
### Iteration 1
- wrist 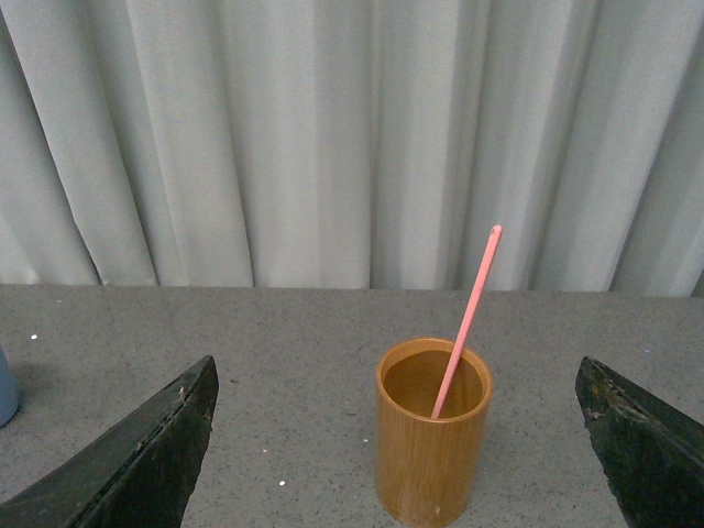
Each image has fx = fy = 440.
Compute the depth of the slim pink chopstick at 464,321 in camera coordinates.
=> 30.3cm
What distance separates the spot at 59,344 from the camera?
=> 53.0cm

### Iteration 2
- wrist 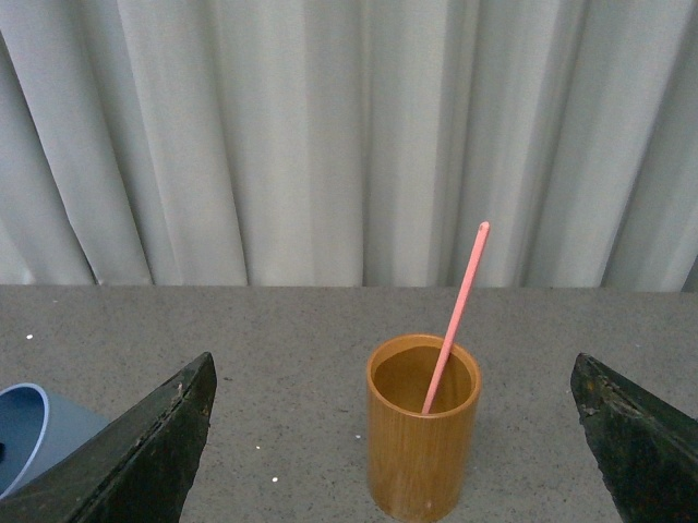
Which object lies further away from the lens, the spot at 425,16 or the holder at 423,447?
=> the spot at 425,16
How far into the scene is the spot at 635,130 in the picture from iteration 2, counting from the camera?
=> 52.0cm
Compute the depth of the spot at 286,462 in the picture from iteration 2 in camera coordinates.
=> 38.8cm
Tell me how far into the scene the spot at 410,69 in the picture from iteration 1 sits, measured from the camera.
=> 50.7cm
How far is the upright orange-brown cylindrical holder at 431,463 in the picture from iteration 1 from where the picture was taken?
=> 29.6cm
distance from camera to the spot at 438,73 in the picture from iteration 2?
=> 49.4cm
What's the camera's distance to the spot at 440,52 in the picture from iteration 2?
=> 48.3cm
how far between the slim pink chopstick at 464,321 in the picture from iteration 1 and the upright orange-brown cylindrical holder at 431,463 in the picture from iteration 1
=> 9.9cm
